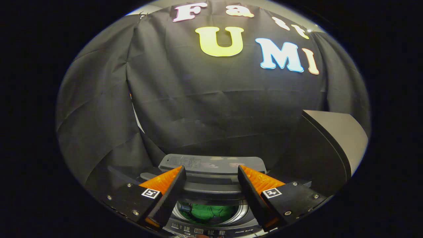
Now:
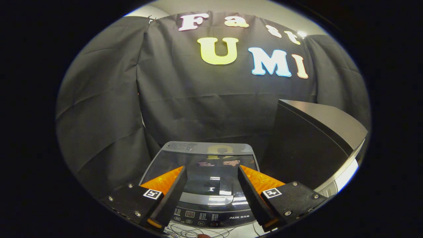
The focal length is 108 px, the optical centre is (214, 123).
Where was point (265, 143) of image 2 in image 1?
[272, 143]
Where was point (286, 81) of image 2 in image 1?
[297, 77]
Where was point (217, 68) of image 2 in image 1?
[220, 60]
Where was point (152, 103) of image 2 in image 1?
[147, 105]
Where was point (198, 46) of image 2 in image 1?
[196, 37]
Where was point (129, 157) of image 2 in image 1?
[129, 165]
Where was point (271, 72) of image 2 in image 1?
[282, 66]
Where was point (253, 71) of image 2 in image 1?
[262, 64]
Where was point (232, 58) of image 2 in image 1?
[238, 49]
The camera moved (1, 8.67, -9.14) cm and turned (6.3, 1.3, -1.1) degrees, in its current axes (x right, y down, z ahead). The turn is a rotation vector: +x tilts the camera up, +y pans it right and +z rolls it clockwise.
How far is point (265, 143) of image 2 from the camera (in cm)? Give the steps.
Match in image 1: (272, 143)
Lens distortion: too large to triangulate
Estimated depth ≈ 93.4 cm
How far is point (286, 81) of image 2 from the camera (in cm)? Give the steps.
Match in image 1: (297, 77)
Lens distortion: too large to triangulate
Estimated depth ≈ 70.9 cm
